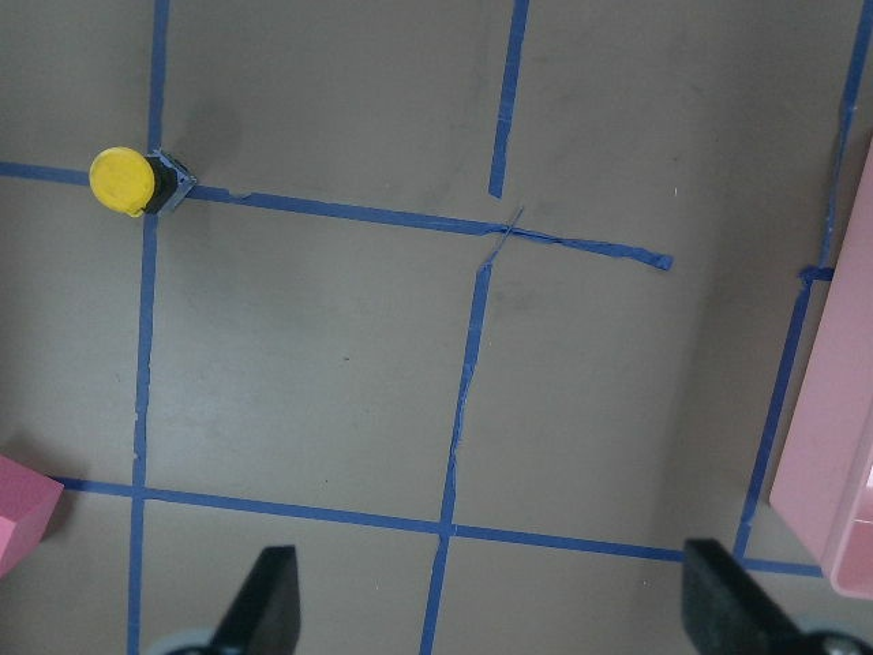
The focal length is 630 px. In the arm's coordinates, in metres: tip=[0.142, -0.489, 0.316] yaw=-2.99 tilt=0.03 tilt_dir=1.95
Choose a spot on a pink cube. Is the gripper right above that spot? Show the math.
Pink cube: at (29, 494)
Where the gripper would land: (455, 350)
Gap right in the picture ~ -0.318 m
Gap up in the picture ~ -0.098 m
Picture right, in the arm's axes = (cos(yaw), sin(yaw)) = (cos(-2.99), sin(-2.99)) = (-0.989, -0.151)
Picture up, in the arm's axes = (-sin(yaw), cos(yaw)) = (0.151, -0.989)
Move = gap right * picture right + gap up * picture up = -0.318 * (-0.989, -0.151) + (-0.098) * (0.151, -0.989) = (0.300, 0.145) m
Goal = tip + move = (0.142, -0.489) + (0.300, 0.145) = (0.442, -0.344) m
Length of the move = sqrt(0.300**2 + 0.145**2) = 0.333 m
Lined up (within 0.02 m)? 0.333 >= 0.02, so no
